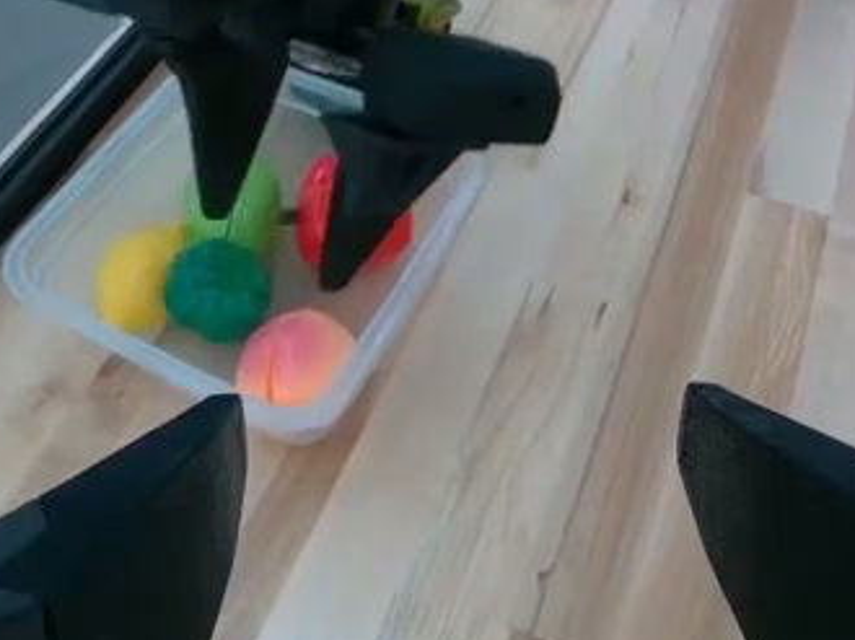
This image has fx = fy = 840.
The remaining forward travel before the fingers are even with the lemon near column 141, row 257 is 28 cm.
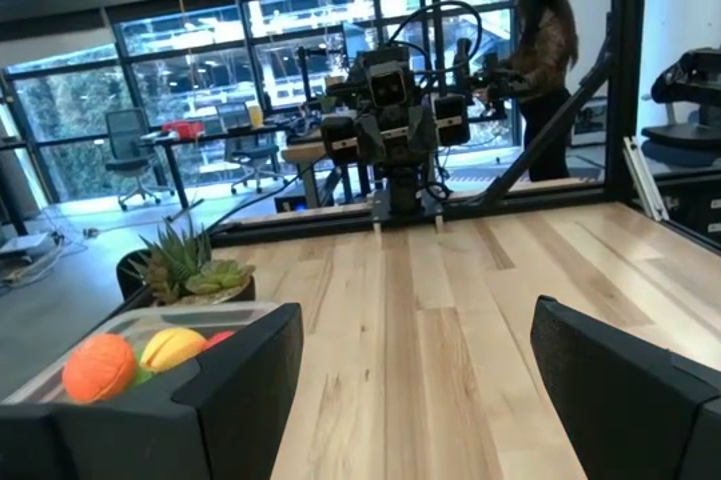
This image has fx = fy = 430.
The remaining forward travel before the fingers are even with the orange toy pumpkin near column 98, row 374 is 17 cm.
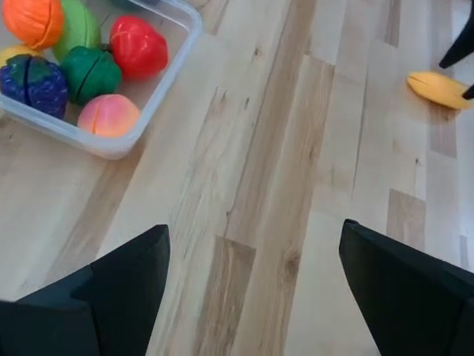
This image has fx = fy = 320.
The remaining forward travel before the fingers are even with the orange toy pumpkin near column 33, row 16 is 19 cm.
